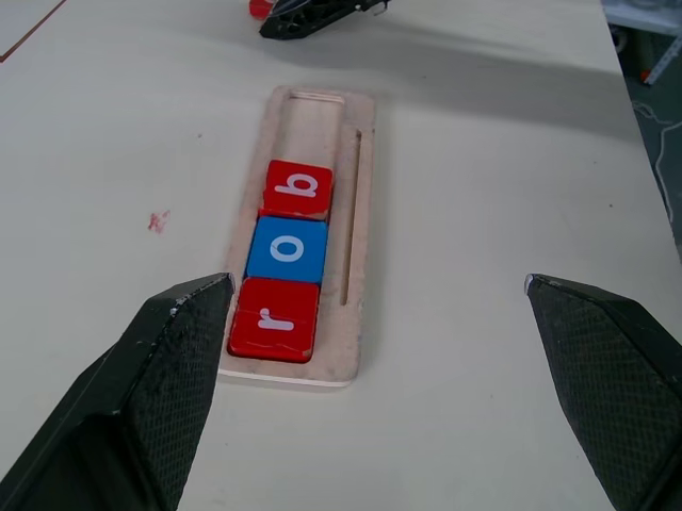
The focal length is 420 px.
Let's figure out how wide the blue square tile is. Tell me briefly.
It's about 3.1 centimetres across.

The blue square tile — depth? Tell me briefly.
I'd estimate 17.8 centimetres.

